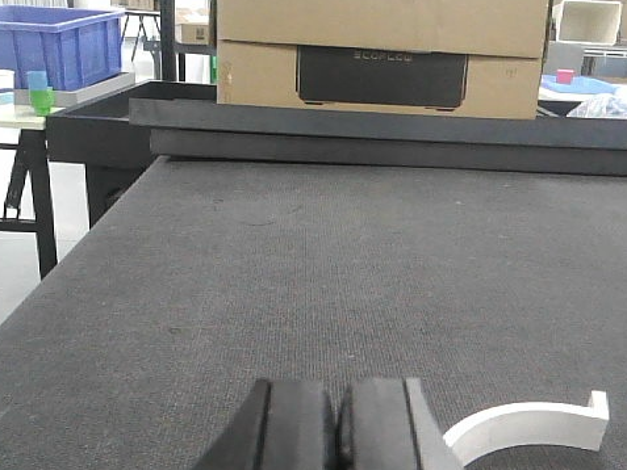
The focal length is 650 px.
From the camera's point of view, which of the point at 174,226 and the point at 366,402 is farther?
the point at 174,226

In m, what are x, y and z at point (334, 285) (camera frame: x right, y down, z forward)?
(0.018, 0.043, 0.545)

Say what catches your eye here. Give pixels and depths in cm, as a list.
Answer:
- blue bin [24, 46]: 134.8 cm

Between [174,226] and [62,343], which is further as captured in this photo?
[174,226]

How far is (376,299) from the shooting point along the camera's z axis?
52.3cm

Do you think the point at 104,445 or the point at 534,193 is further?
the point at 534,193

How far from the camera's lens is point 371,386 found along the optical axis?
0.10m

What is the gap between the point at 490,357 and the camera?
0.44 meters

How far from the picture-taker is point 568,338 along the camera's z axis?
476mm

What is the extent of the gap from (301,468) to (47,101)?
1.35m

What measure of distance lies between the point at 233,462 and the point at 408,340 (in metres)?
0.39

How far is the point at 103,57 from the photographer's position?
5.116ft

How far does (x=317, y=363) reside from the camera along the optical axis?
1.405 feet

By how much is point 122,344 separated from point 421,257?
0.29 meters

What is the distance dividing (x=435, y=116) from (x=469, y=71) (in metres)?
0.08

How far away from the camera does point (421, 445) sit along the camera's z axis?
0.09 metres

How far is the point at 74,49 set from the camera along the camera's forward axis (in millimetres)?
1422

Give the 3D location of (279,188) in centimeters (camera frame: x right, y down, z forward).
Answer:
(-4.3, -5.8, 80.8)
